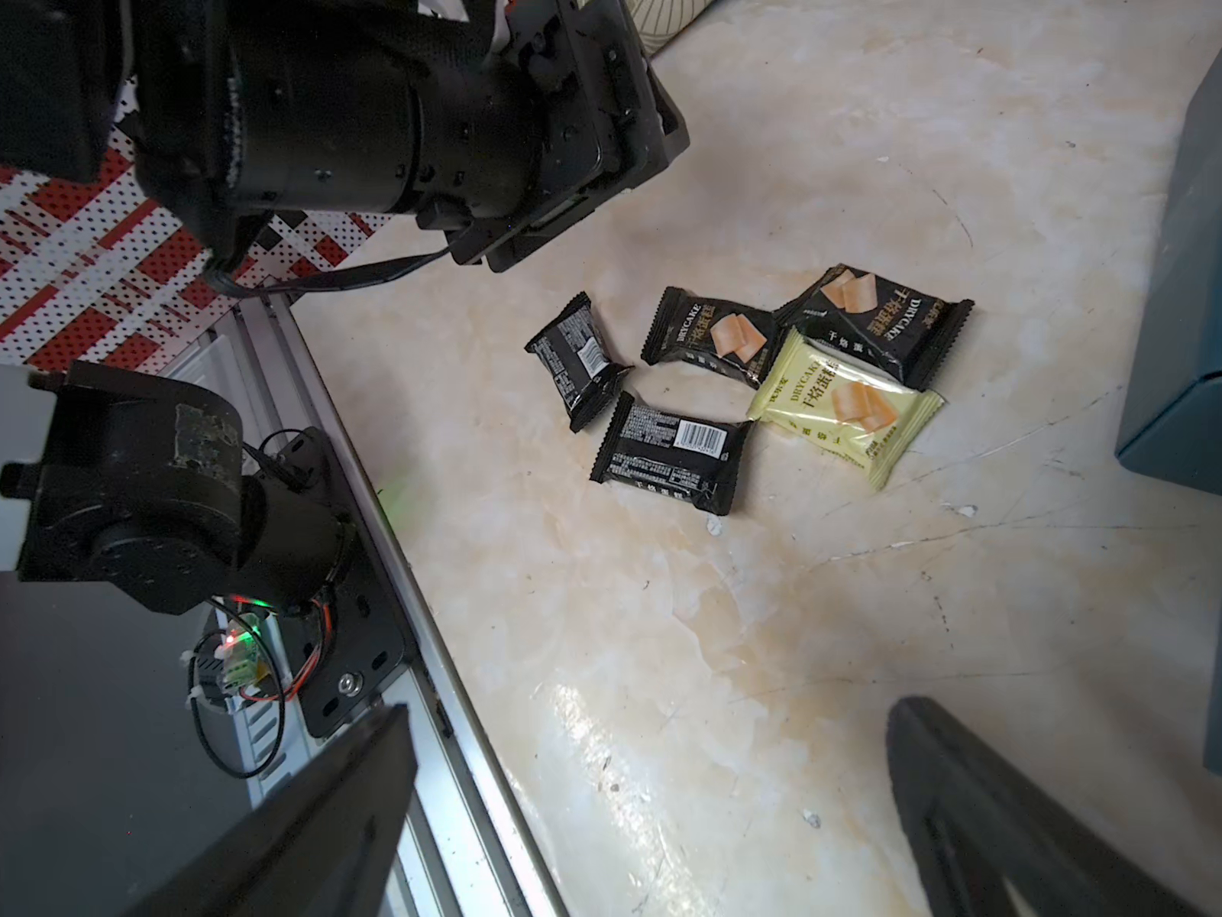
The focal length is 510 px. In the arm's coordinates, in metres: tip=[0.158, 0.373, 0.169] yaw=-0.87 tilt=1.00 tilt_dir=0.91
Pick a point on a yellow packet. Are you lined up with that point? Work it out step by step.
Yellow packet: at (825, 396)
Spot straight below the gripper: (749, 751)
Error right in the image ≈ 0.055 m
Error up in the image ≈ 0.151 m
Image right, in the arm's axes = (cos(yaw), sin(yaw)) = (cos(-0.87), sin(-0.87)) = (0.645, -0.764)
Image up, in the arm's axes = (-sin(yaw), cos(yaw)) = (0.764, 0.645)
Move = error right × image right + error up × image up = 0.055 × (0.645, -0.764) + 0.151 × (0.764, 0.645) = (0.151, 0.055) m
New position = tip + move = (0.158, 0.373) + (0.151, 0.055) = (0.309, 0.428) m
Distance to move = √(0.151² + 0.055²) = 0.161 m
Lined up (within 0.02 m)? 0.161 ≥ 0.02, so no
